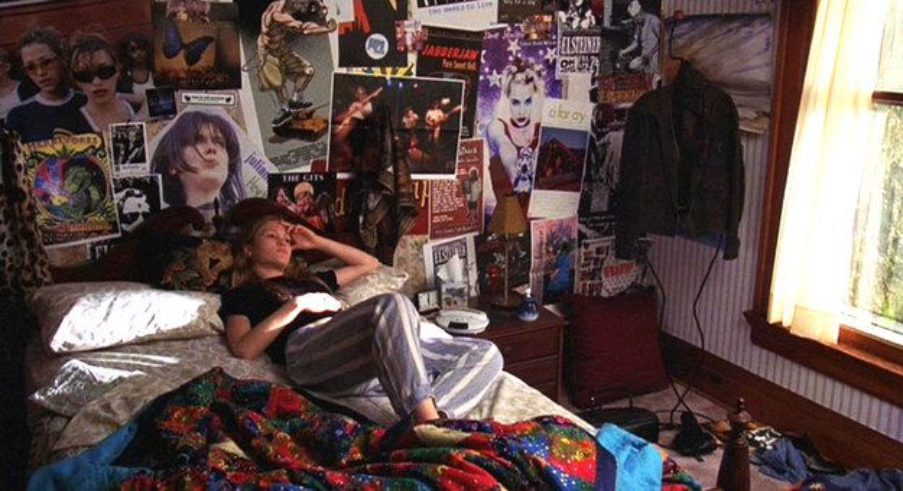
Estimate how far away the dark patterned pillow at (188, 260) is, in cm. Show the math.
Opposite edges: (146, 262), (232, 272)
Real span ≈ 29.1 cm
Span in pixels = √((232 - 146)² + (272 - 262)²) = 87 px
Focal length ≈ 820 px
Depth = focal length · real span / span in pixels = 820 · 29.1 / 87 = 274.3 cm
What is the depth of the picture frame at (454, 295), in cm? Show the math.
Opposite edges: (439, 294), (469, 294)
Real span ≈ 12.2 cm
Span in pixels = 469 - 439 = 30 px
Depth = focal length · real span / span in pixels = 820 · 12.2 / 30 = 333.5 cm
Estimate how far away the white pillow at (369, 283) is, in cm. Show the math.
Opposite edges: (339, 295), (408, 274)
Real span ≈ 26.2 cm
Span in pixels = √((408 - 339)² + (295 - 274)²) = 72 px
Depth = focal length · real span / span in pixels = 820 · 26.2 / 72 = 298.4 cm
